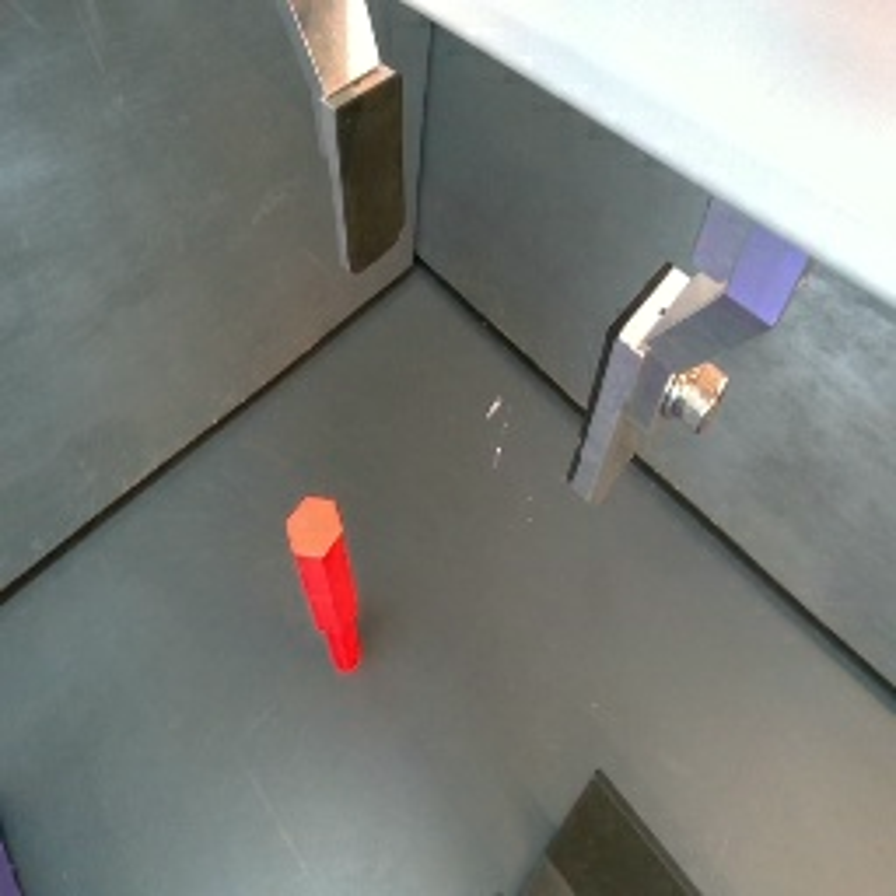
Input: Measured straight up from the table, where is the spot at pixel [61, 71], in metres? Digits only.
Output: 0.138
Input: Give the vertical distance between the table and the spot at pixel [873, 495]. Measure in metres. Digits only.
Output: 0.048
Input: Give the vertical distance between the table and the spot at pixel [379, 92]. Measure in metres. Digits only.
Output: 0.226
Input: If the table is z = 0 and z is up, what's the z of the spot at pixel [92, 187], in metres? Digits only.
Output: 0.103
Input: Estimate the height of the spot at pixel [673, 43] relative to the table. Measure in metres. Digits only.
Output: 0.255
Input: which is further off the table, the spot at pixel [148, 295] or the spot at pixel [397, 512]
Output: spot at pixel [148, 295]
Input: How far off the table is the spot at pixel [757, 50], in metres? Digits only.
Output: 0.257
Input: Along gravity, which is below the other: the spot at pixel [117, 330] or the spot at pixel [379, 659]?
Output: spot at pixel [379, 659]
